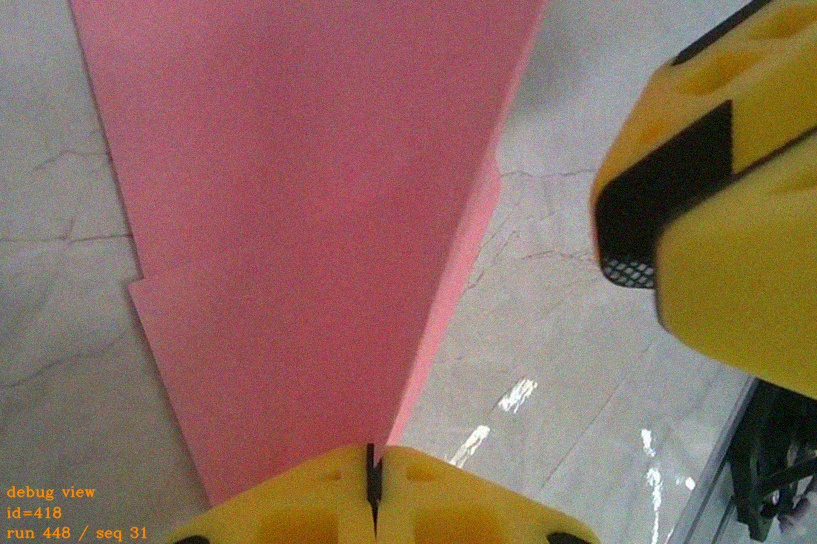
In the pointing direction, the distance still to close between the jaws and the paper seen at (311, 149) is 3.8 cm.
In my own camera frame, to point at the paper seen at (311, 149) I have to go up.
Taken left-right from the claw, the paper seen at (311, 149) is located 1.2 cm to the left.
